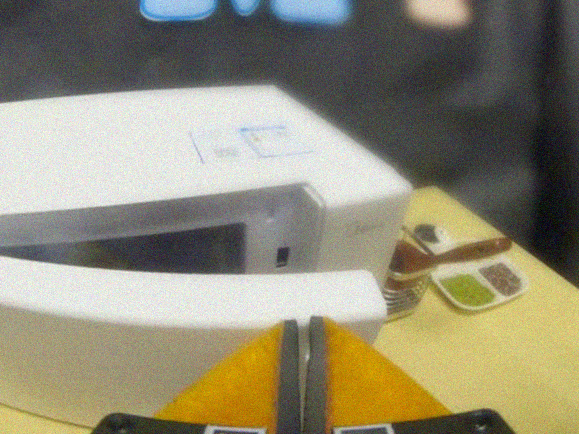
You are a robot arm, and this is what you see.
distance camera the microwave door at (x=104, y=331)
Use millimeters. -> 131 mm
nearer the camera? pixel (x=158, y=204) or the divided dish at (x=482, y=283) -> Pixel (x=158, y=204)
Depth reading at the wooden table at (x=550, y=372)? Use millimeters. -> 382 mm
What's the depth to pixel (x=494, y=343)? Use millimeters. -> 444 mm
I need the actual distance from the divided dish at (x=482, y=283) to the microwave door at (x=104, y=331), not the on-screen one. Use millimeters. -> 556 mm
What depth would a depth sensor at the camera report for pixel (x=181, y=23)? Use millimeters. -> 481 mm
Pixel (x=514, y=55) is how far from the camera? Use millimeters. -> 692 mm
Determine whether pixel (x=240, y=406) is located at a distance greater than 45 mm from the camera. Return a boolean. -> True
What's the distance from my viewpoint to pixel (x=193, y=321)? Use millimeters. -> 134 mm
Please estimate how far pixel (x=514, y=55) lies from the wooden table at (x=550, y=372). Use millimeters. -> 770 mm
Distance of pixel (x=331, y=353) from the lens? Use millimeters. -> 118 mm
